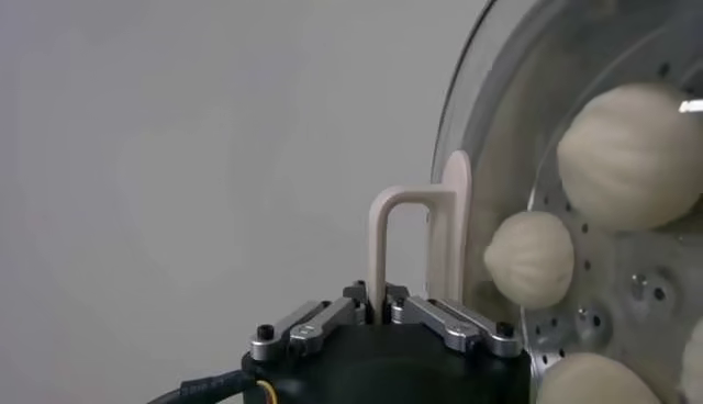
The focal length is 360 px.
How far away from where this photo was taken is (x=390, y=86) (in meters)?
0.537

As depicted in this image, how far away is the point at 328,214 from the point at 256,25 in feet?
0.968

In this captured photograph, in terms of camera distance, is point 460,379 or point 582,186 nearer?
point 460,379

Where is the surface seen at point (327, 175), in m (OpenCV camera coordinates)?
(-0.041, -0.047, 0.555)

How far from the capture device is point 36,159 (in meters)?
0.532

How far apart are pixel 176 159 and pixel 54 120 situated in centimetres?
18.2

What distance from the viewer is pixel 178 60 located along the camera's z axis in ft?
1.705

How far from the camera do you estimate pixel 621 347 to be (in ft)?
0.709

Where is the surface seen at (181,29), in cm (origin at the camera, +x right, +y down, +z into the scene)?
(-24.9, -25.3, 51.3)

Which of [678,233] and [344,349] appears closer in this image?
[344,349]

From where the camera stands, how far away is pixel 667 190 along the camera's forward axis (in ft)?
0.551

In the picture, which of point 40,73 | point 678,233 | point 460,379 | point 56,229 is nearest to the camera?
point 460,379

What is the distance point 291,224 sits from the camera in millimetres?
565

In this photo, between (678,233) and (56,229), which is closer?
(678,233)

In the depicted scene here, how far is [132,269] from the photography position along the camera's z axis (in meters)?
0.567

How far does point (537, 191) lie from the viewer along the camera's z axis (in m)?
0.303

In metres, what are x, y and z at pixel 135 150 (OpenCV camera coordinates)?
(-0.329, -0.082, 0.538)

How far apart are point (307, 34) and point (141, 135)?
0.288m

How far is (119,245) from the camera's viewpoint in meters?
0.560

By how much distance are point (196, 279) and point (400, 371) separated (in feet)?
1.700

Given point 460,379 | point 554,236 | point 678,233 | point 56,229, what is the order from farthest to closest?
point 56,229 → point 554,236 → point 678,233 → point 460,379

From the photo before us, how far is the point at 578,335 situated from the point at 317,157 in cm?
40.2

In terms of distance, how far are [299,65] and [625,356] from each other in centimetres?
49.5
